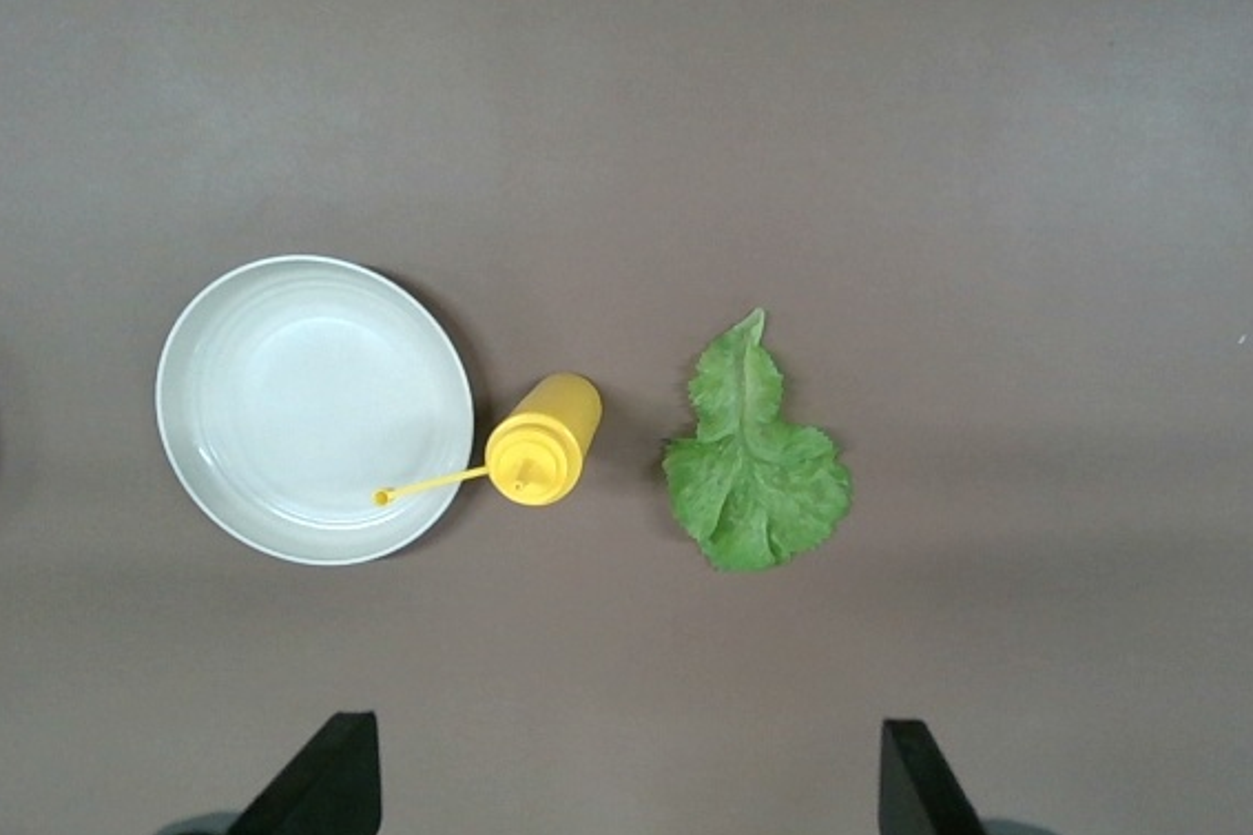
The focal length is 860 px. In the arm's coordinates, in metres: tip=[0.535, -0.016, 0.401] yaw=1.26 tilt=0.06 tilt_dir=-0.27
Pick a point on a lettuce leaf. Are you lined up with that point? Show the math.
Lettuce leaf: at (760, 483)
Spot straight below the gripper: (670, 410)
Gap right in the picture ≈ 0.058 m
Gap up in the picture ≈ -0.046 m
Picture right, in the arm's axes = (cos(yaw), sin(yaw)) = (cos(1.26), sin(1.26)) = (0.306, 0.952)
Picture up, in the arm's axes = (-sin(yaw), cos(yaw)) = (-0.952, 0.306)
Move = gap right * picture right + gap up * picture up = 0.058 * (0.306, 0.952) + (-0.046) * (-0.952, 0.306) = (0.062, 0.041) m
Goal = tip + move = (0.535, -0.016) + (0.062, 0.041) = (0.597, 0.025) m
Length of the move = sqrt(0.062^2 + 0.041^2) = 0.074 m
Lined up (within 0.02 m)? 0.074 >= 0.02, so no
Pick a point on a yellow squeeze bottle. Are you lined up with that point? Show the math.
Yellow squeeze bottle: at (539, 446)
Spot straight below the gripper: (670, 410)
Gap right in the picture ≈ -0.061 m
Gap up in the picture ≈ 0.007 m (measured parallel to the ground, though from here the point appears below the landing spot)
Picture right, in the arm's axes = (cos(yaw), sin(yaw)) = (cos(1.26), sin(1.26)) = (0.306, 0.952)
Picture up, in the arm's axes = (-sin(yaw), cos(yaw)) = (-0.952, 0.306)
Move = gap right * picture right + gap up * picture up = -0.061 * (0.306, 0.952) + 0.007 * (-0.952, 0.306) = (-0.025, -0.056) m
Goal = tip + move = (0.535, -0.016) + (-0.025, -0.056) = (0.510, -0.072) m
Length of the move = sqrt((-0.025)^2 + (-0.056)^2) = 0.061 m
Lined up (within 0.02 m)? 0.061 >= 0.02, so no
